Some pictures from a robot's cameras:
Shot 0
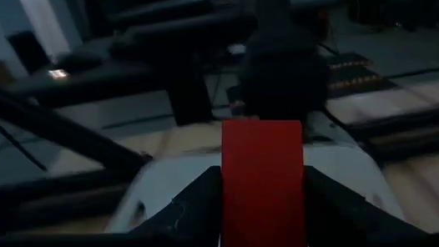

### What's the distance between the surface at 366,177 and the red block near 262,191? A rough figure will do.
6in

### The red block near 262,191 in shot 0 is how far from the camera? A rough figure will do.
4in

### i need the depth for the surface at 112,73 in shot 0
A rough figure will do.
25in

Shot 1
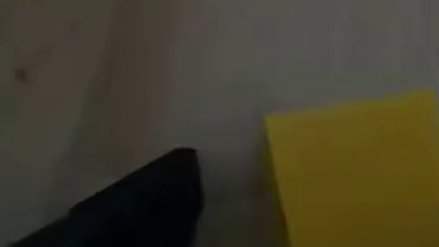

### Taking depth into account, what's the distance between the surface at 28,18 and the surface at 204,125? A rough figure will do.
2in

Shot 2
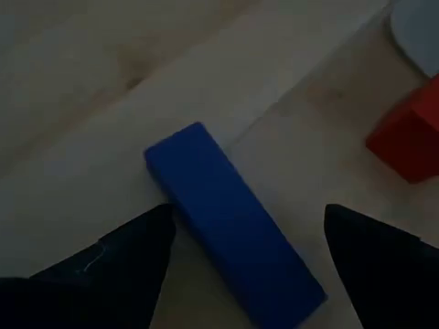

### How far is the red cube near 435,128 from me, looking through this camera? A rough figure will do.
4in

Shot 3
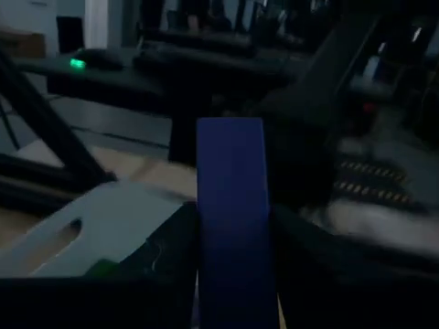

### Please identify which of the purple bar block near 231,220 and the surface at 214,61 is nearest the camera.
The purple bar block near 231,220

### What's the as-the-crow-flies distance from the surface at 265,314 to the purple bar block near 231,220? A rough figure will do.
1in

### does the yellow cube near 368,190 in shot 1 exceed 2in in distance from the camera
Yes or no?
Yes

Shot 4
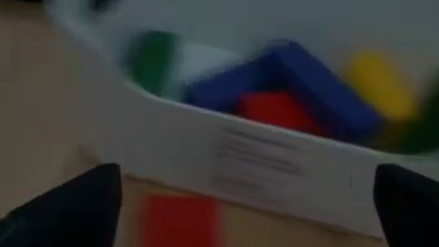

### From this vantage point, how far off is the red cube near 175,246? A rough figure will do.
6in

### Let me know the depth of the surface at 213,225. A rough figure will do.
6in

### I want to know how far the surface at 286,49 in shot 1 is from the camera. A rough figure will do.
5in

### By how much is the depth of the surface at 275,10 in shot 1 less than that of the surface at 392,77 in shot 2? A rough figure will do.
1in

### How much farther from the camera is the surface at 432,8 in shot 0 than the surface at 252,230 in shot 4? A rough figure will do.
128in

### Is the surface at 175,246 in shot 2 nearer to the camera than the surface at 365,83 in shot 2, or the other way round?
The surface at 175,246 in shot 2

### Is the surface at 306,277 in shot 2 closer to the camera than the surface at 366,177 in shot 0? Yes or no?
Yes

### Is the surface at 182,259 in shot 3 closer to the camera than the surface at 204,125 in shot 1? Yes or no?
Yes

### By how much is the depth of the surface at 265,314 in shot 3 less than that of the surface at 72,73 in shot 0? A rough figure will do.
24in

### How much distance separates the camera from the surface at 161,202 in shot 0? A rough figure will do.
10in

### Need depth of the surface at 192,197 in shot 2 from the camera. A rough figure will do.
4in

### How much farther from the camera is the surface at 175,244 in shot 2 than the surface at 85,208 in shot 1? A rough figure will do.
1in

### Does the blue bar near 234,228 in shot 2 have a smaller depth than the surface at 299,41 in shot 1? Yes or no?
Yes

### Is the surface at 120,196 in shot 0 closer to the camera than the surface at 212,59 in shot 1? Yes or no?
No

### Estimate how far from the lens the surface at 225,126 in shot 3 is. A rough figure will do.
4in

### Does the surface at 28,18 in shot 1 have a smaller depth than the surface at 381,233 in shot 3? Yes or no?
Yes

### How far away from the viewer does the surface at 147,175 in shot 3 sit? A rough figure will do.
17in

